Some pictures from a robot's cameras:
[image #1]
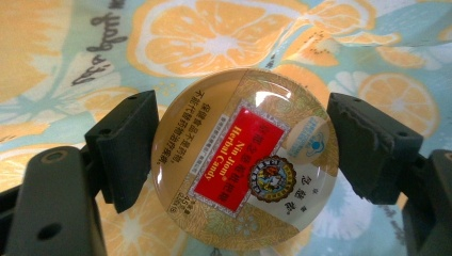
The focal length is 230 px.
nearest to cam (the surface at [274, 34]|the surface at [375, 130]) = The surface at [375, 130].
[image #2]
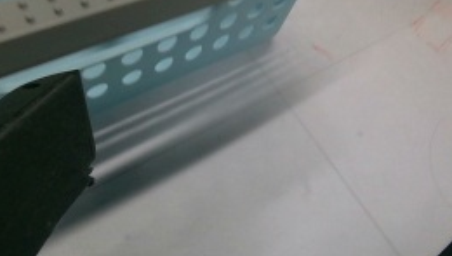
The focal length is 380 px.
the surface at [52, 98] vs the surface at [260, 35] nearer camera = The surface at [52, 98].
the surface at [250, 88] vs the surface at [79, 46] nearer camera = The surface at [79, 46].
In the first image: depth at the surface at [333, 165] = 8.1 centimeters.
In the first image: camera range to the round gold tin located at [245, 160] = 7.8 centimeters.
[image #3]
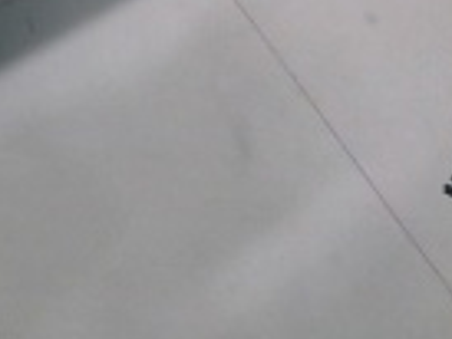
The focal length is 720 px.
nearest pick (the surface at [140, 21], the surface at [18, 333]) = The surface at [18, 333].
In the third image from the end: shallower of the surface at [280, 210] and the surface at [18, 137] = The surface at [280, 210].
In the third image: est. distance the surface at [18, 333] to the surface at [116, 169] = 3.5 centimeters.
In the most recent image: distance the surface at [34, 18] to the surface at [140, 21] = 2.2 centimeters.
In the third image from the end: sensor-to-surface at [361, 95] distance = 14.8 centimeters.
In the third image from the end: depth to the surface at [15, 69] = 15.0 centimeters.
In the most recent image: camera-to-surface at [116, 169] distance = 13.4 centimeters.
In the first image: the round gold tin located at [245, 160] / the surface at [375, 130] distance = 4.2 centimeters.
